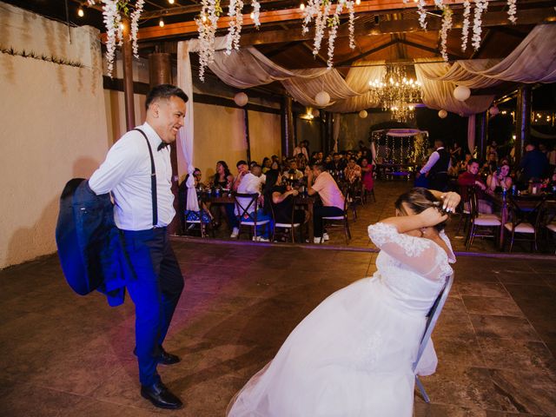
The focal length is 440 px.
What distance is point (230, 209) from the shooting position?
714 cm

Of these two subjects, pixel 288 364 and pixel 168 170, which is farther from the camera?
pixel 168 170

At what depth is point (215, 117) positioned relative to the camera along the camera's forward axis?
34.2 feet

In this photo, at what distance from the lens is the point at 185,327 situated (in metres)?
3.34

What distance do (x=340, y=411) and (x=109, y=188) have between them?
1547 millimetres

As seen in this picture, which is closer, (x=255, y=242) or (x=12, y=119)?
(x=12, y=119)

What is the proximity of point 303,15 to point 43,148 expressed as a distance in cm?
367

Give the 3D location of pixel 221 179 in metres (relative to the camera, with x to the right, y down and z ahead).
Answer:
(-1.00, -0.52, 7.79)

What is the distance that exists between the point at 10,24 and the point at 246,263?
384cm

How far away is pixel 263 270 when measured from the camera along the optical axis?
15.5 feet

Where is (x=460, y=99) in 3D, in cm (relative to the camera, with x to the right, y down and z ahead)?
(387, -230, 920)

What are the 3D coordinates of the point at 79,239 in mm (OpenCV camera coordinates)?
(-1045, 162, 2291)

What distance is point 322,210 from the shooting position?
21.4 ft

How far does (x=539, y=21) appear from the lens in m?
5.26

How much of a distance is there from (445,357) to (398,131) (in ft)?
57.3

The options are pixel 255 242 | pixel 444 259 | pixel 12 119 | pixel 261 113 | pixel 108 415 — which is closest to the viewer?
pixel 444 259

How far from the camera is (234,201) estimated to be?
654cm

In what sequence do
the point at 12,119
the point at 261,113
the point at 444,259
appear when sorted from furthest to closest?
1. the point at 261,113
2. the point at 12,119
3. the point at 444,259

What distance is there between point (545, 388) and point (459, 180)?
5613 millimetres

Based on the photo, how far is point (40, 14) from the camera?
212 inches

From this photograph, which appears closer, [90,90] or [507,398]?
[507,398]

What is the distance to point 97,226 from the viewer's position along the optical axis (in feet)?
7.57

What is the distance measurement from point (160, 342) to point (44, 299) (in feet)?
6.40
